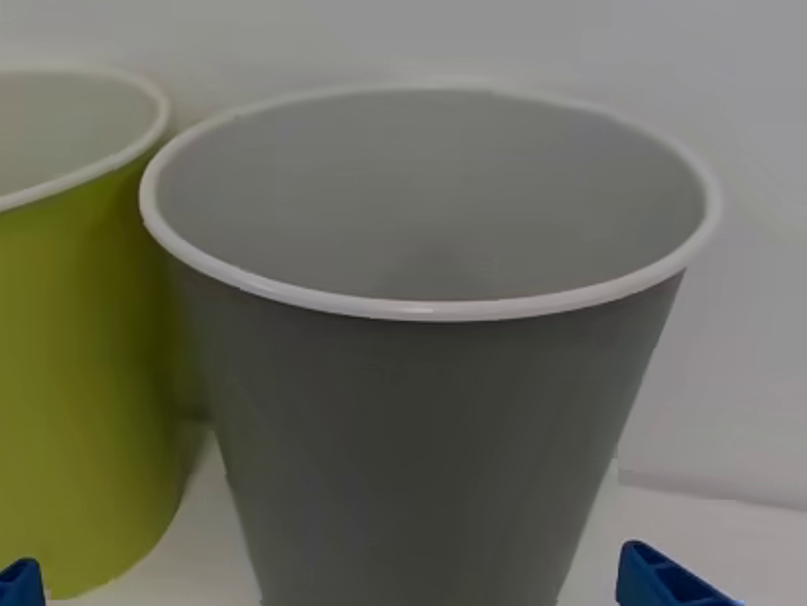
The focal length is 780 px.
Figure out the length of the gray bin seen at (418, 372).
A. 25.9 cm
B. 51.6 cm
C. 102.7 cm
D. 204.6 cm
A

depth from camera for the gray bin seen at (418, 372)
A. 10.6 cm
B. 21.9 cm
B

